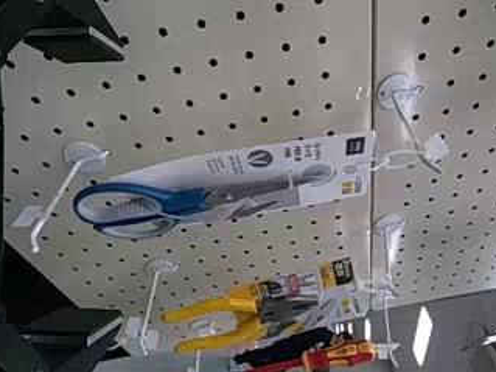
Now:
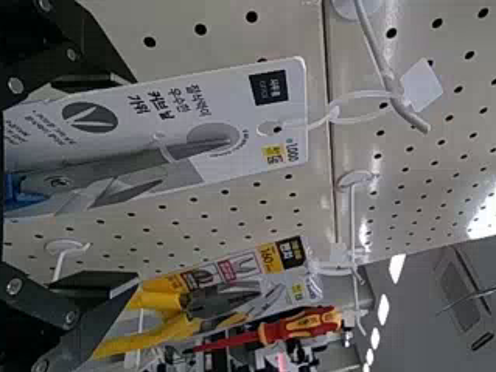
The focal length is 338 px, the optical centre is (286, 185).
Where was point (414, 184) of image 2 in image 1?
[435, 230]
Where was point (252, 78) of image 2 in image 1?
[348, 140]
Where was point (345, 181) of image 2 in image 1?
[381, 223]
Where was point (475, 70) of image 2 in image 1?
[475, 142]
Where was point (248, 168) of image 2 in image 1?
[330, 196]
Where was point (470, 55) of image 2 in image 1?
[470, 132]
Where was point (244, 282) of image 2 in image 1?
[306, 294]
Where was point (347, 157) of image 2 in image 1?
[383, 204]
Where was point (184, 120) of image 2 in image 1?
[305, 162]
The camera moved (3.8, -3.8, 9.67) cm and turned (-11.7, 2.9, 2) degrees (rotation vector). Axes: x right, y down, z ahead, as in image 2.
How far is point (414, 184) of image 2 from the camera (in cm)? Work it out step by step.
In image 1: (435, 230)
Lens distortion: small
With the camera's turn undone = (435, 230) rotated by (11.7, -2.9, -2) degrees = (415, 156)
Shift in y = 156 - 184 = -28 px
Pixels from centre = 156 - 185 = -29 px
Depth = (focal length * move down - pixels from centre * move ahead) / shift = (338 * (-3.8) - (-29) * 9.67) / (-28) = (-1284.4 - (-280.43)) / (-28) = -1003.97 / (-28) = 35.9 cm
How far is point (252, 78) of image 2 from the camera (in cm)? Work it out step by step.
In image 1: (348, 140)
Lens distortion: small
With the camera's turn undone = (348, 140) rotated by (11.7, -2.9, -2) degrees = (330, 65)
Shift in x = 330 - 252 = 78 px
Pixels from centre = 330 - 286 = 44 px
Depth = (focal length * move right - pixels from centre * move ahead) / shift = (338 * 3.8 - 44 * 9.67) / 78 = (1284.4 - 425.48) / 78 = 858.92 / 78 = 11.0 cm
